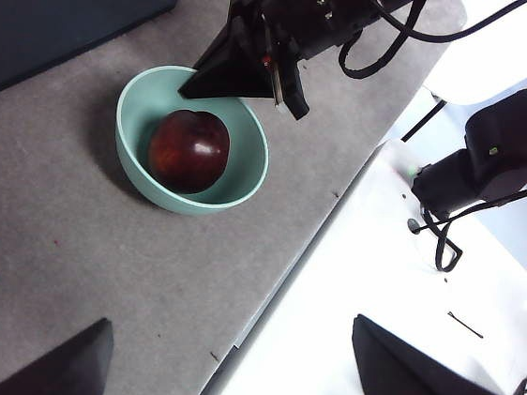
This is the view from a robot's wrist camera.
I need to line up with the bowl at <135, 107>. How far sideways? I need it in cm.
left by 7.5 cm
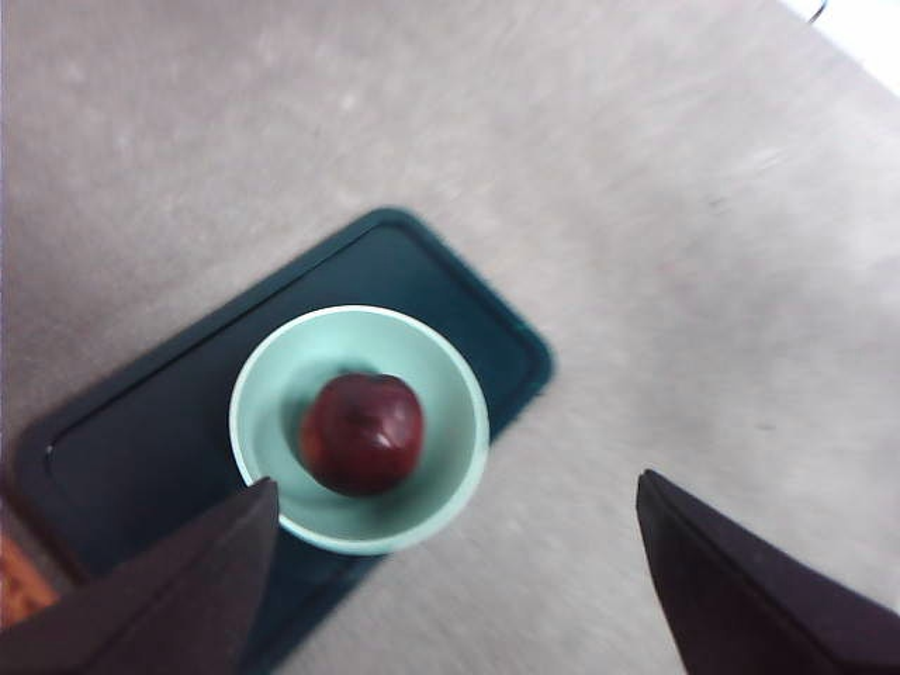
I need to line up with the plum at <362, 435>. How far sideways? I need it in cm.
left by 4.8 cm
